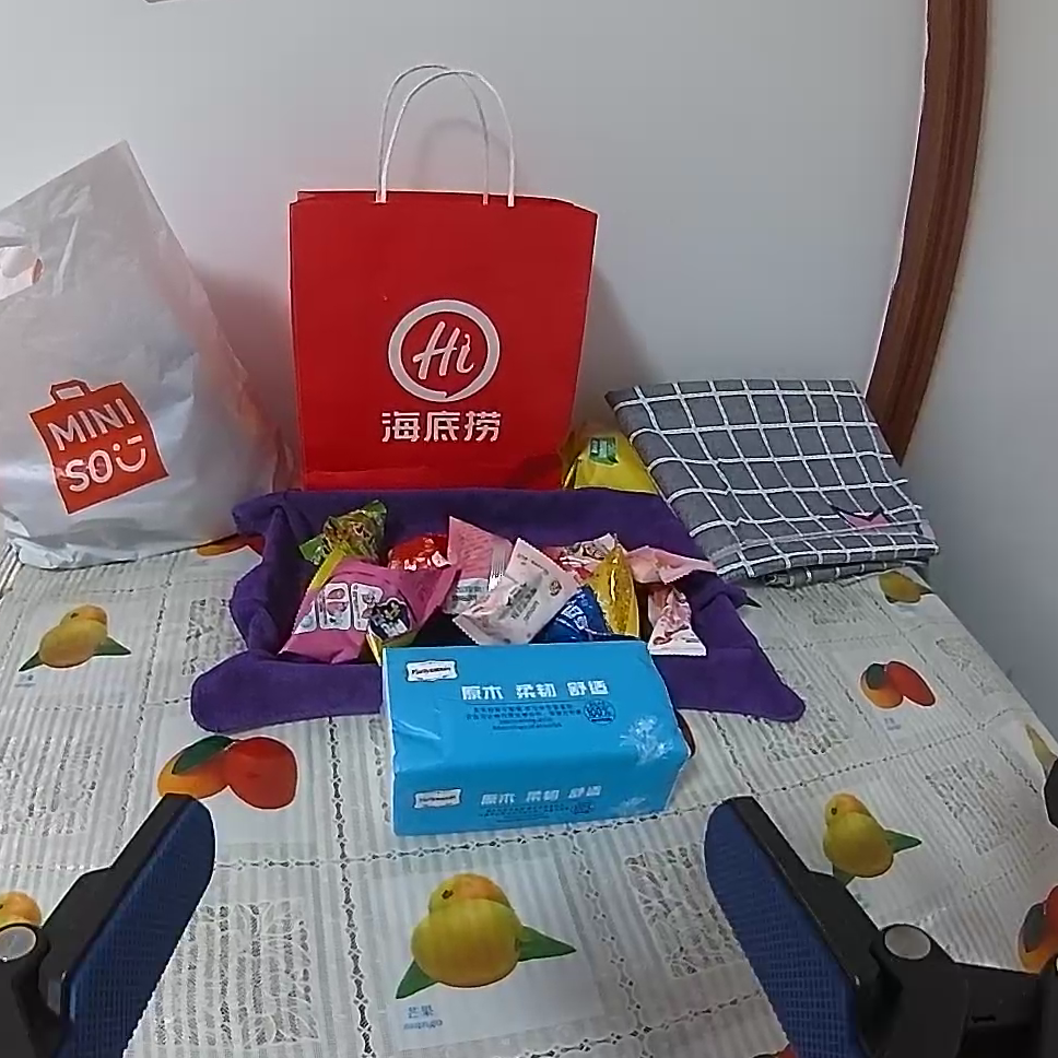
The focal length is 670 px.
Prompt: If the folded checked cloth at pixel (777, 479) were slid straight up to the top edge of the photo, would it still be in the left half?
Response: no

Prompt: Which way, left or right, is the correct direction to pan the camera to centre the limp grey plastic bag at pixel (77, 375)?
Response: left

